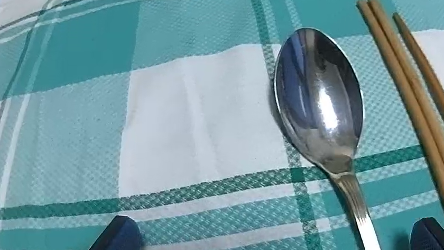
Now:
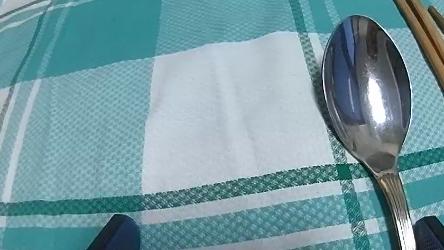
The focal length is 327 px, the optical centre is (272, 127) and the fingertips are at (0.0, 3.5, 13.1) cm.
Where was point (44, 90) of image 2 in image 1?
[33, 105]
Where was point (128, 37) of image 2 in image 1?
[107, 52]
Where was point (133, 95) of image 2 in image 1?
[111, 107]
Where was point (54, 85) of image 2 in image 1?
[42, 99]
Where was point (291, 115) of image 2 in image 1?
[250, 122]
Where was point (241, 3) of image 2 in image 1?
[211, 17]
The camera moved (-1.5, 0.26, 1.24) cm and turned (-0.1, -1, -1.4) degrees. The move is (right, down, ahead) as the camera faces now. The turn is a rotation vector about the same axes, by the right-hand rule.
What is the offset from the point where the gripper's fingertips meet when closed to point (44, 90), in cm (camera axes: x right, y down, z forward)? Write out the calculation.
In image 1: (33, 105)
Lens distortion: too large to triangulate
Depth ≈ 14.9 cm
Right of the camera ≈ -12.7 cm
Down from the camera ≈ -2.0 cm
From the fingertips = (right, down, depth) - fingertips = (-12.7, -2.0, 14.9) - (0.0, 3.5, 13.1) = (-12.7, -5.5, 1.8) cm
Is that point where the fingertips would close? no
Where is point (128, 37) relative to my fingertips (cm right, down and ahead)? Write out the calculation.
In image 1: (107, 52)
Lens distortion: too large to triangulate
Depth ≈ 16.8 cm
Right of the camera ≈ -8.2 cm
Down from the camera ≈ -5.1 cm
From the fingertips = (right, down, depth) - fingertips = (-8.2, -5.1, 16.8) - (0.0, 3.5, 13.1) = (-8.2, -8.6, 3.7) cm
Is that point where the fingertips would close? no
